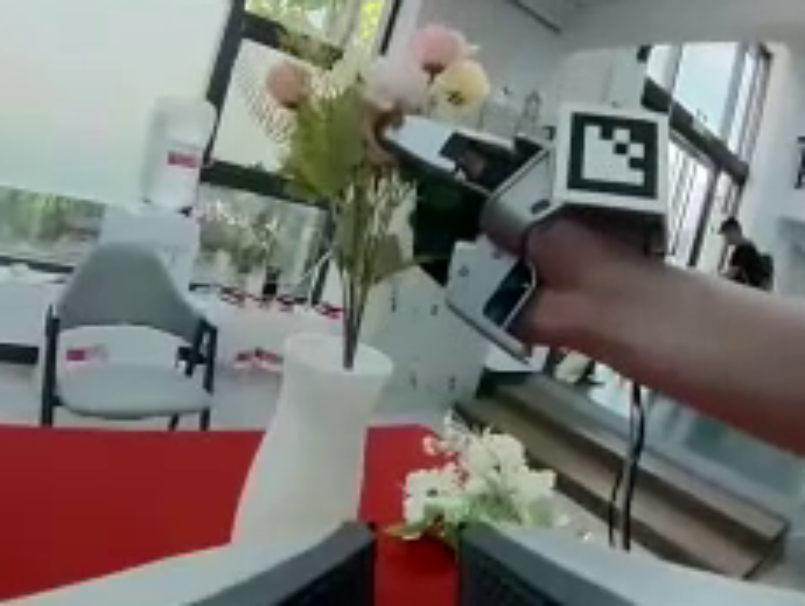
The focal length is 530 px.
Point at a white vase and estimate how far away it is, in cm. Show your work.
Location: (309, 474)
Endpoints: (267, 432), (361, 459)
Size in pixels = sqrt((361 - 267)^2 + (459 - 432)^2) = 98 px
True size ≈ 6.8 cm
Depth = focal length * true size / size in pixels = 530 * 6.8 / 98 = 36.8 cm
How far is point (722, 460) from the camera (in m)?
2.804
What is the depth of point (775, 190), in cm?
437.1
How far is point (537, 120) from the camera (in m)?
3.137
